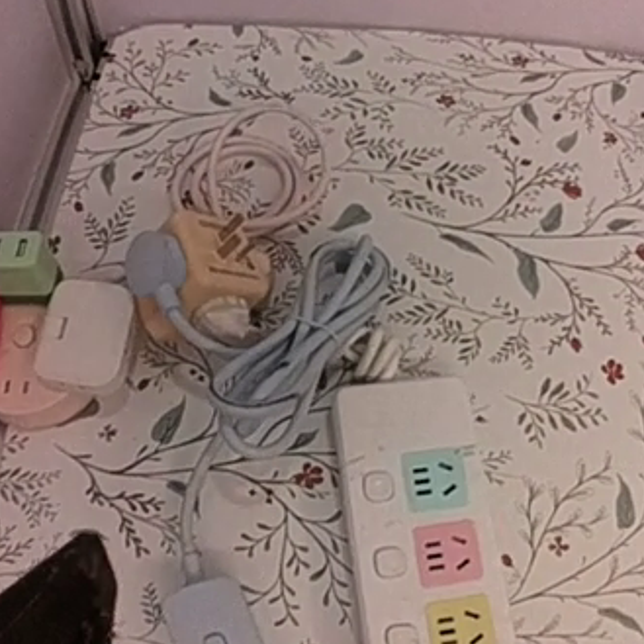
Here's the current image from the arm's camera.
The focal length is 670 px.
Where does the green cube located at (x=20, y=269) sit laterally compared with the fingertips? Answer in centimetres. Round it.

22 cm left

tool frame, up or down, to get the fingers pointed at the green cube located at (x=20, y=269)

down

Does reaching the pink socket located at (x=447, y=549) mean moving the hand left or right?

right

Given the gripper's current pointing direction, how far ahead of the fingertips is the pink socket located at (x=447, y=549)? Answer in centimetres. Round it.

17 cm

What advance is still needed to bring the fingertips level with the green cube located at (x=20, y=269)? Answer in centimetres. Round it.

24 cm

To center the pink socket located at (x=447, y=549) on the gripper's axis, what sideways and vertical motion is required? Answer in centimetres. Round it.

2 cm right; 20 cm down

